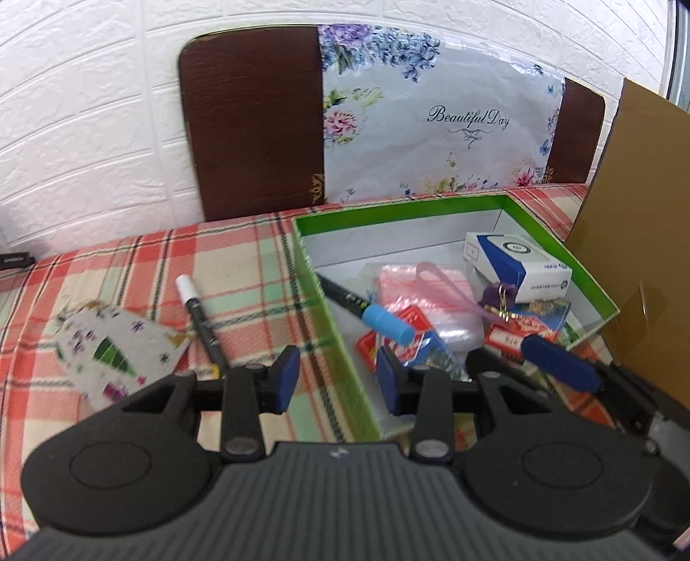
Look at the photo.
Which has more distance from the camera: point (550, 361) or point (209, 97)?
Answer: point (209, 97)
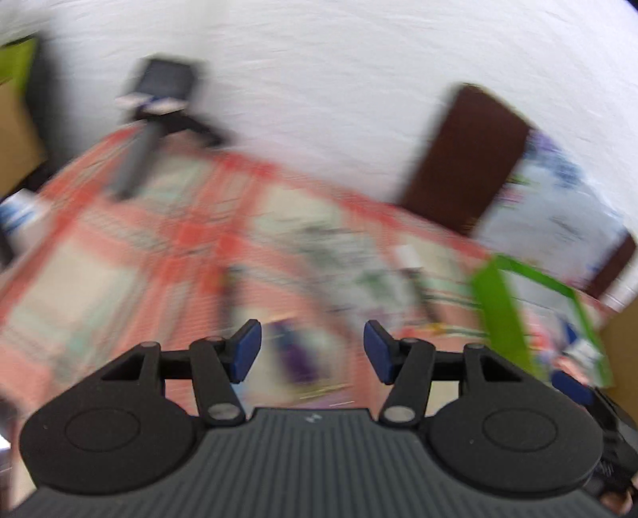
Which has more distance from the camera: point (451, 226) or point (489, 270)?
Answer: point (451, 226)
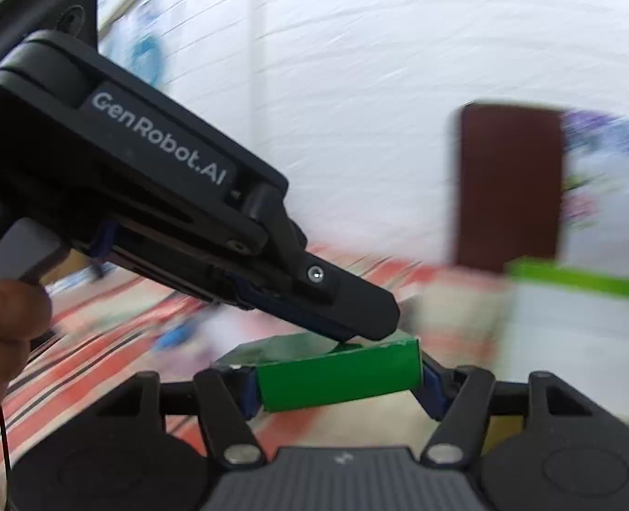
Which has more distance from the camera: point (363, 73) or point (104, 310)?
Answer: point (363, 73)
